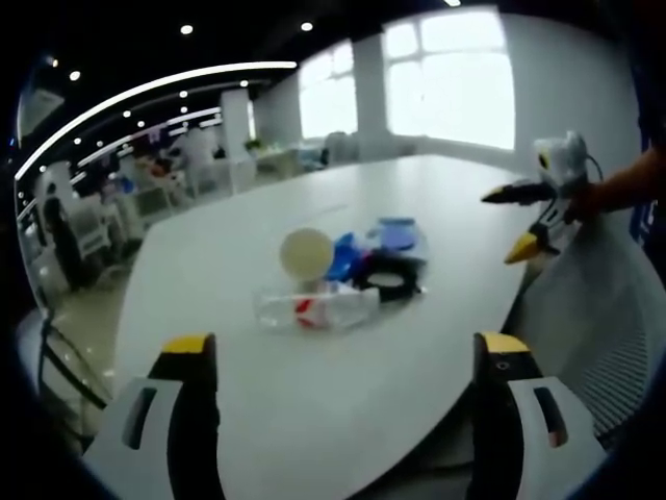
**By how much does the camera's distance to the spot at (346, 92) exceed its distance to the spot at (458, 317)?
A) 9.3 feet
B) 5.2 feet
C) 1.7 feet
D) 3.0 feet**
A

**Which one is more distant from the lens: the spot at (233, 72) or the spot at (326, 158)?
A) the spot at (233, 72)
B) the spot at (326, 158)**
A

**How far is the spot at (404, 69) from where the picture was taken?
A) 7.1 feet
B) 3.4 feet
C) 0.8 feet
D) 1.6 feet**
A

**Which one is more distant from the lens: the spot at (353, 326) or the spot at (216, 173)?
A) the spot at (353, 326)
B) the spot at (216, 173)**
B

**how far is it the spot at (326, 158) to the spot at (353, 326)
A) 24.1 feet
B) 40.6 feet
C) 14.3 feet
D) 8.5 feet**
D

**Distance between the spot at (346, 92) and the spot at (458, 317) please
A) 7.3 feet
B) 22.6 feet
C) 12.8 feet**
C

